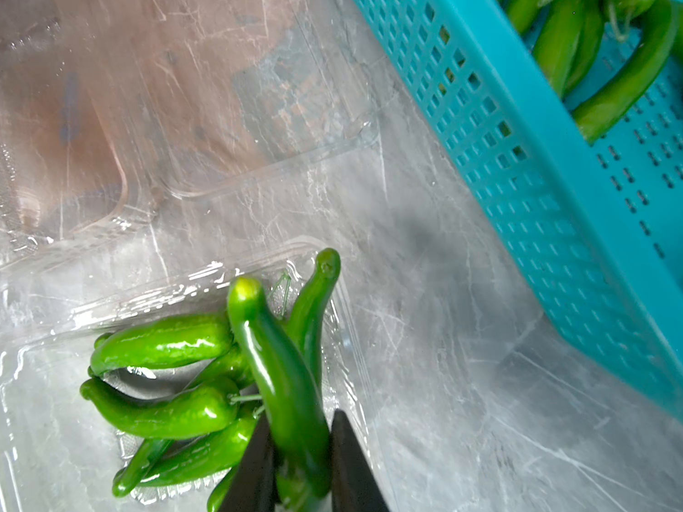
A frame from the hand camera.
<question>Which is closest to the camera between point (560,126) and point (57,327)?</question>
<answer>Closer: point (560,126)</answer>
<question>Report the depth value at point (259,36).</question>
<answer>The depth is 19.5 cm.</answer>
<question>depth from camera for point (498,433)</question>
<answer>Roughly 20.1 cm from the viewpoint.</answer>
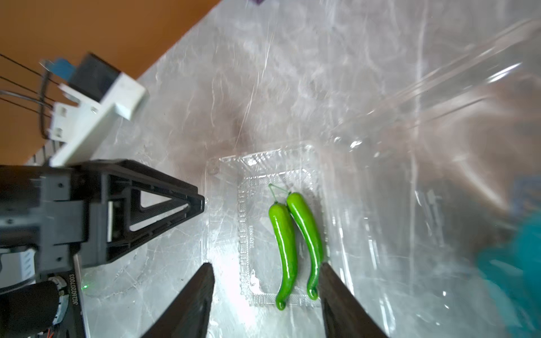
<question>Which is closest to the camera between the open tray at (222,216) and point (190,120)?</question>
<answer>Closer: the open tray at (222,216)</answer>
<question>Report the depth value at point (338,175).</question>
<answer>The depth is 22.3 cm.</answer>
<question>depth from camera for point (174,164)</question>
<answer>Roughly 30.0 cm from the viewpoint.</answer>
